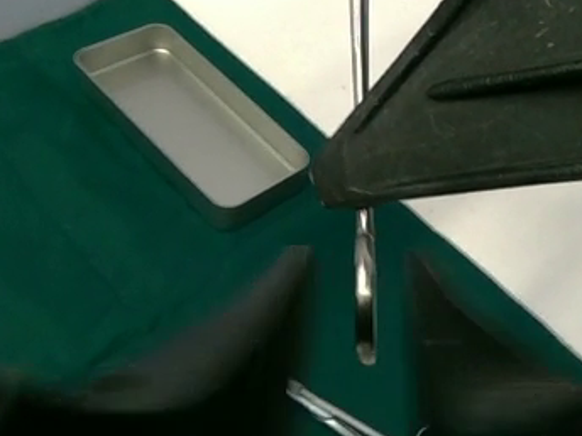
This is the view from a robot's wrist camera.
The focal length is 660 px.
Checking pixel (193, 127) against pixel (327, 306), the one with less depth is pixel (327, 306).
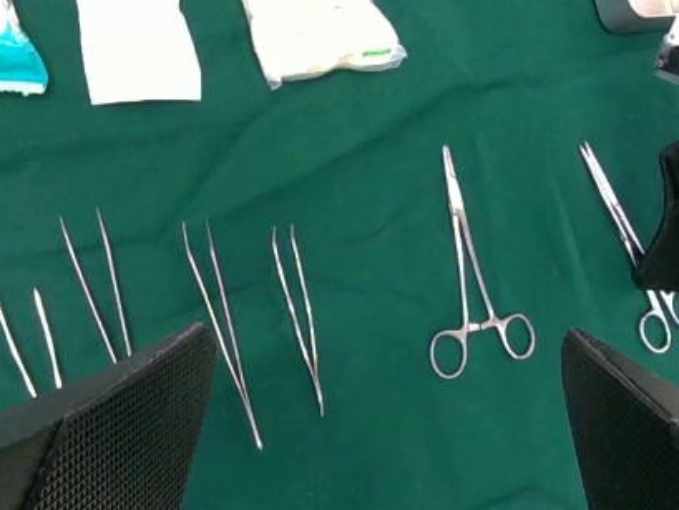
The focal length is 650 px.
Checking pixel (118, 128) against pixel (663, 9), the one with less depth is pixel (118, 128).
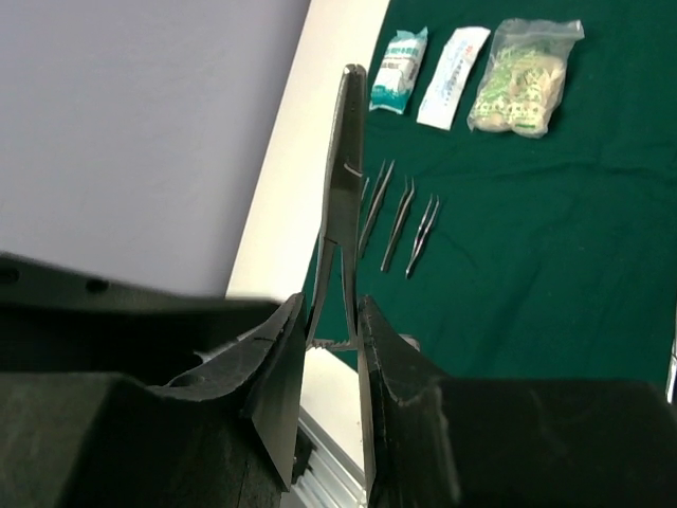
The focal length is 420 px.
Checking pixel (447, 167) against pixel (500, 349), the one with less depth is pixel (500, 349).
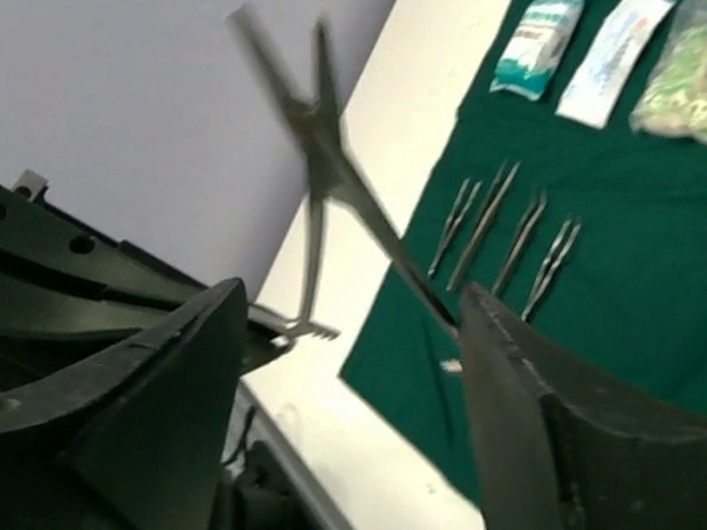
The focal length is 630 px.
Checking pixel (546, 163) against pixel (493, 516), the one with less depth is pixel (493, 516).
